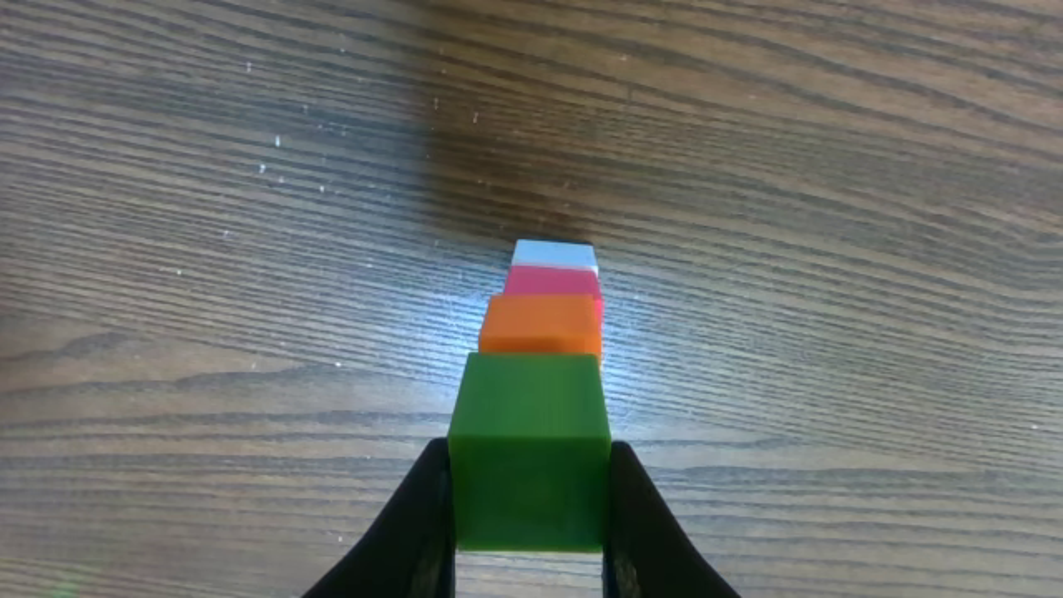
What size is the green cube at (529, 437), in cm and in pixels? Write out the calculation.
Real span ≈ 3.5 cm
Edges: (529, 354), (529, 548)
Apparent span = 548 − 354 = 194 px
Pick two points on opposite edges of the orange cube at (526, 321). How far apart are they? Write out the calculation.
Real span ≈ 2.5 cm
Edges: (486, 318), (600, 328)
Apparent span = √((600 − 486)² + (328 − 318)²) = 114 px
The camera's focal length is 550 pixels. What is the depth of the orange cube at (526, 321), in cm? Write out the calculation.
Distance from the camera = focal length × real span / apparent span = 550 × 2.5 / 114 = 12.1 cm
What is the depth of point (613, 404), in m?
0.204
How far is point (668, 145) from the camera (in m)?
0.173
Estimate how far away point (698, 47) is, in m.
0.163
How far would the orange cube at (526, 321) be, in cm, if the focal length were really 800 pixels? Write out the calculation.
Distance from the camera = focal length × real span / apparent span = 800 × 2.5 / 114 = 17.5 cm
